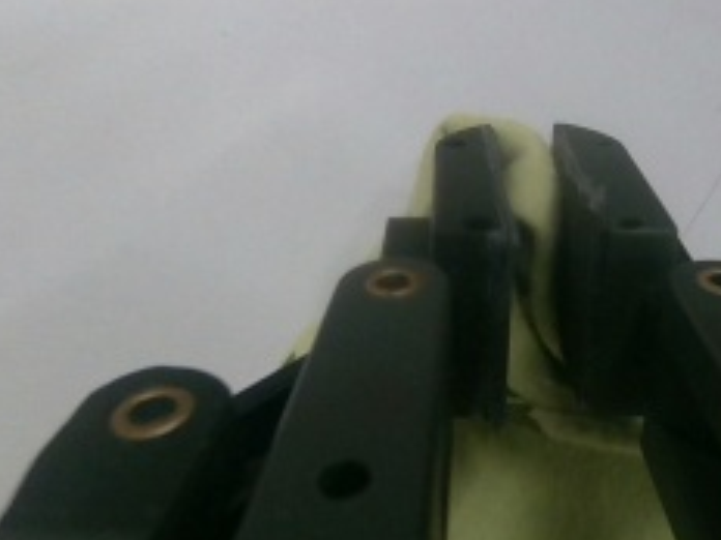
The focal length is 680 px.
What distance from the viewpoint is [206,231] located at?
17.1 centimetres

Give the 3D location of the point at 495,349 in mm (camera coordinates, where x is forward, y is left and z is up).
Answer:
(86, -17, -10)

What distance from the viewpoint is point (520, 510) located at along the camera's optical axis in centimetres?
11.7

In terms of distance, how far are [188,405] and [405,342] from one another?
21 mm

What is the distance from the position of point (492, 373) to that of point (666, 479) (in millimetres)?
25

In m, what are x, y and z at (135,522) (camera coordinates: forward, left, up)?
(0.055, 0.017, -0.019)

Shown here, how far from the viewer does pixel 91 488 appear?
0.058 metres

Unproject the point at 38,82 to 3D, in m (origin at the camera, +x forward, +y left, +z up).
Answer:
(0.179, 0.078, 0.046)

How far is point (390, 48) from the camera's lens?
21.0cm

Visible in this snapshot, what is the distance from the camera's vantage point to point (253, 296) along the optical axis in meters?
0.166

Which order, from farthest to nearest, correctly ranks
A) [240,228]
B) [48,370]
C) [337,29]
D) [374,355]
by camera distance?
[337,29], [240,228], [48,370], [374,355]

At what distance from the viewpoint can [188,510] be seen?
0.191 feet

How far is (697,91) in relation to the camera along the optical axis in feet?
0.770

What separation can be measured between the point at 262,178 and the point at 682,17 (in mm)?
187

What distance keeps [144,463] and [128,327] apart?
10.2 centimetres

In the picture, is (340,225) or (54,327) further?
(340,225)

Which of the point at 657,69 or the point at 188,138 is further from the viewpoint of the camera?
the point at 657,69

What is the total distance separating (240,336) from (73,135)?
2.56 inches

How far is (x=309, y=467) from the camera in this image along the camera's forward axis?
0.185 feet

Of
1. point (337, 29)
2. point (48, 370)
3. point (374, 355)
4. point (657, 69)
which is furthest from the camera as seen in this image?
point (657, 69)

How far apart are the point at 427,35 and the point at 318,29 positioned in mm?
35

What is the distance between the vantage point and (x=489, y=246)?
0.083 m
